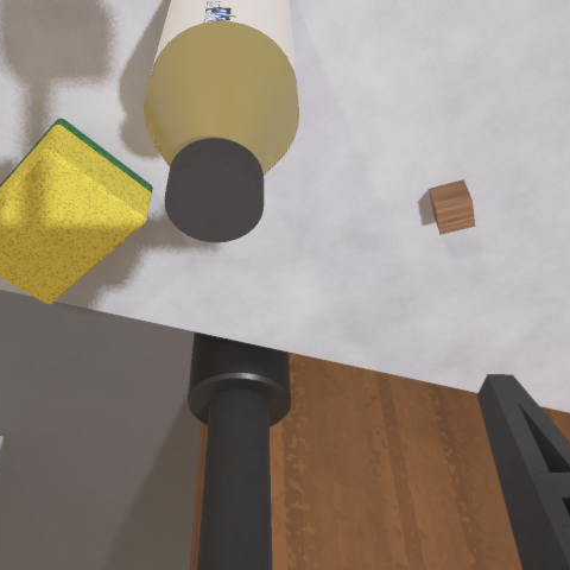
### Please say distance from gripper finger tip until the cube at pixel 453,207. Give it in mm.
Approximately 291 millimetres.

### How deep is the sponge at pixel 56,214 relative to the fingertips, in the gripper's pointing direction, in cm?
Around 21 centimetres forward.

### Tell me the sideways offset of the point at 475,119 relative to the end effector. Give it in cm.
Roughly 14 centimetres right for the point at 475,119.

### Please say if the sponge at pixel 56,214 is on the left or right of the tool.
For the sponge at pixel 56,214, it's left.

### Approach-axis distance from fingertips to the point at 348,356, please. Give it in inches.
Around 10 inches to go.

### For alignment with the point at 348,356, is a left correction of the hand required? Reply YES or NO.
NO

